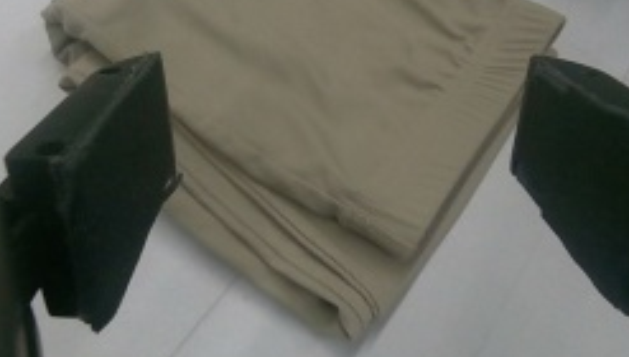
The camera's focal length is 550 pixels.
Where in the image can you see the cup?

I'd need a view that shows the cup, and this one doesn't.

What distance is the cloth near (301, 82) from the camera at? Reply in plain English.

From the viewpoint of this photo, the cloth near (301, 82) is 23.5 cm away.

